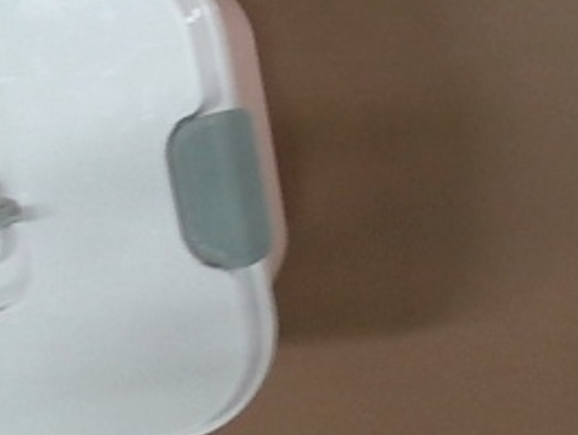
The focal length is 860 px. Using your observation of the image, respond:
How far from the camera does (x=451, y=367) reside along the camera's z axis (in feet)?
1.708

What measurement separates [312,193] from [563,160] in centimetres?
14.7

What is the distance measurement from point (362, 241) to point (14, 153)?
21.6 centimetres

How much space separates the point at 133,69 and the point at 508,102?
220 mm

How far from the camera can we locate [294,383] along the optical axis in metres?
0.549

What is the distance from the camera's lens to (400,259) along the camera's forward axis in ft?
1.671

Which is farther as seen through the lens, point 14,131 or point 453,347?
point 453,347

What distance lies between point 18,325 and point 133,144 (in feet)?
0.352

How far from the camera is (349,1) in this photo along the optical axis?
0.476 m

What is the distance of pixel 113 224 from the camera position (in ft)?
1.229

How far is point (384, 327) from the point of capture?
52.4cm

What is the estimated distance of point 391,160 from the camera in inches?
19.48

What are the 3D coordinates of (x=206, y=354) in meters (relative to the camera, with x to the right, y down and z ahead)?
(-0.036, 0.061, 0.380)

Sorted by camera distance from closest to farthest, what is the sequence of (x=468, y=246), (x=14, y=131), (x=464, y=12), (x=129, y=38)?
(x=129, y=38) → (x=14, y=131) → (x=464, y=12) → (x=468, y=246)

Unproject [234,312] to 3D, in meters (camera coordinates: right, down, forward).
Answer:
(-0.023, 0.041, 0.371)

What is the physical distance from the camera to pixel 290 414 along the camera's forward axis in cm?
55.6

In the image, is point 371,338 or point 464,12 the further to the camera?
point 371,338

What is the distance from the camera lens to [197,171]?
35.5cm

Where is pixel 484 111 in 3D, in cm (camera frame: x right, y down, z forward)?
(11.0, -5.9, 47.5)

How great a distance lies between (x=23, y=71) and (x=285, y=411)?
0.949 feet

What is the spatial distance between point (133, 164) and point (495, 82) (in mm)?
215

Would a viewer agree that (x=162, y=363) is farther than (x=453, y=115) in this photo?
No

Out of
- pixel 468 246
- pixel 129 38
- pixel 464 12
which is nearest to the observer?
pixel 129 38
